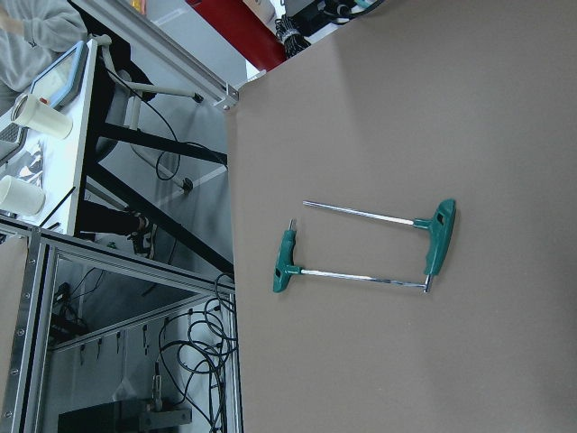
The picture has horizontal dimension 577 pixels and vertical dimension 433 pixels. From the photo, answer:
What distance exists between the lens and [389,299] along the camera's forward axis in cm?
46.0

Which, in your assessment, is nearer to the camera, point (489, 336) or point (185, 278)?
point (489, 336)

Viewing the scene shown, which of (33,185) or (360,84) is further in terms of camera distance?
(33,185)

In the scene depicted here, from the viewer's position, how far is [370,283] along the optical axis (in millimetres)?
479

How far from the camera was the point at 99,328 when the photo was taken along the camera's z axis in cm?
192.7

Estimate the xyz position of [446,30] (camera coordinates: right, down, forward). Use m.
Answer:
(0.200, -0.239, 0.530)

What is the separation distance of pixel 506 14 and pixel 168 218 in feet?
3.77

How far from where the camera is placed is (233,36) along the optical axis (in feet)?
2.32

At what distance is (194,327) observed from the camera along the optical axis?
1485 mm

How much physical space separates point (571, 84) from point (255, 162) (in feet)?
1.35

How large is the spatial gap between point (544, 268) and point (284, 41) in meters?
0.58

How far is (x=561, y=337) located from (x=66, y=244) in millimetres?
1038

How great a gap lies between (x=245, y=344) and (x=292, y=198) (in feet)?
0.68

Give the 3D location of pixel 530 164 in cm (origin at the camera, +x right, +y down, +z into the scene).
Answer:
(24.3, -5.5, 42.2)

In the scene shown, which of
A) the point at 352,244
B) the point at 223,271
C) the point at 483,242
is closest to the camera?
the point at 483,242

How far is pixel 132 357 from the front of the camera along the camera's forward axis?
1.60 meters

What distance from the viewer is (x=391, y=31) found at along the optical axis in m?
0.58

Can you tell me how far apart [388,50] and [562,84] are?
8.90 inches

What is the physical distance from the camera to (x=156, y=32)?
1.897 ft

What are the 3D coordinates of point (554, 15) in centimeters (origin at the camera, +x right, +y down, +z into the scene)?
(29.0, -22.3, 45.6)

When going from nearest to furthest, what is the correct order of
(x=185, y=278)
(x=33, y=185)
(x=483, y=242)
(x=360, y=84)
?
(x=483, y=242) → (x=360, y=84) → (x=33, y=185) → (x=185, y=278)

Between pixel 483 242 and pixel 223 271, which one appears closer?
pixel 483 242

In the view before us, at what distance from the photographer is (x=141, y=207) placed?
1.33 meters
